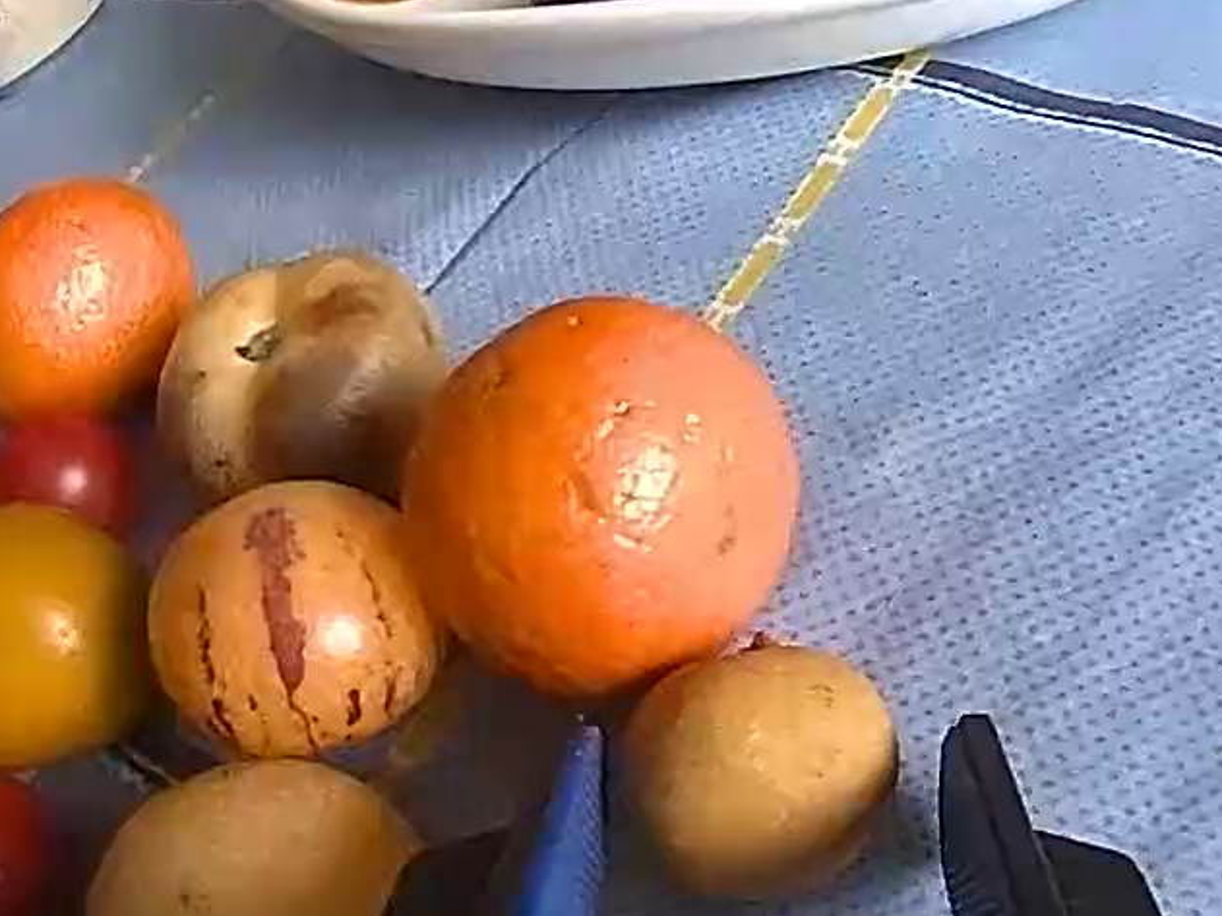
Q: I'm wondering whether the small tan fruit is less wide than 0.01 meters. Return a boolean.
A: False
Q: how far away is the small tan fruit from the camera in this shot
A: About 0.114 meters
